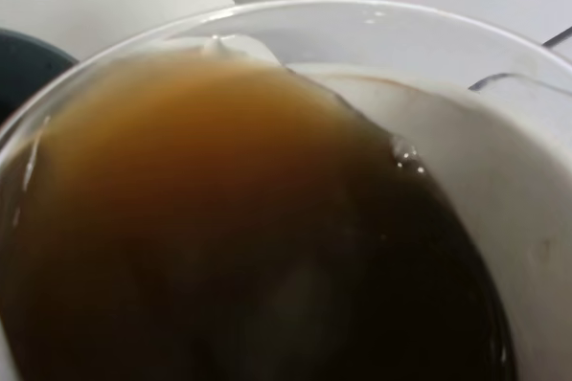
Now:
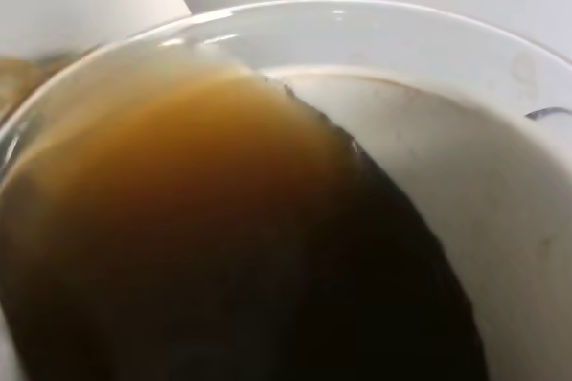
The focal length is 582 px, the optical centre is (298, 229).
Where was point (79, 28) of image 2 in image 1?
[93, 12]
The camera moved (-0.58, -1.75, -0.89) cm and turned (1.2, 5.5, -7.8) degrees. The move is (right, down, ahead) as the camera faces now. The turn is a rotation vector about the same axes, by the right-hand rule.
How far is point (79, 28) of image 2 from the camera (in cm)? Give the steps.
Match in image 1: (93, 12)
Lens distortion: small
Corrected for the turn = (93, 12) rotated by (-1.2, -5.5, 7.8) degrees = (62, -12)
Parallax in y = -12 - 28 = -40 px
Pixels from centre = -12 - 229 = -241 px
Depth = (focal length · move down - pixels from centre · move ahead) / parallax = (582 · (-1.75) - (-241) · (-0.89)) / (-40) = (-1018.5 - 214.49) / (-40) = -1232.99 / (-40) = 30.8 cm
